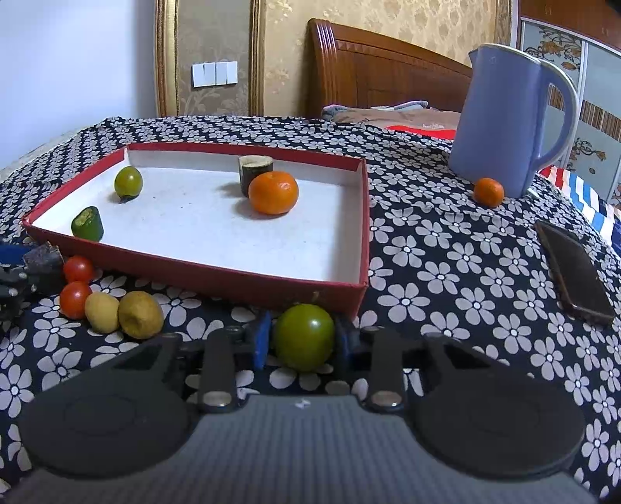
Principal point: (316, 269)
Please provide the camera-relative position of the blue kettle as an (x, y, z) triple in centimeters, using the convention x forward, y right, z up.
(33.2, 29.2, 16.6)
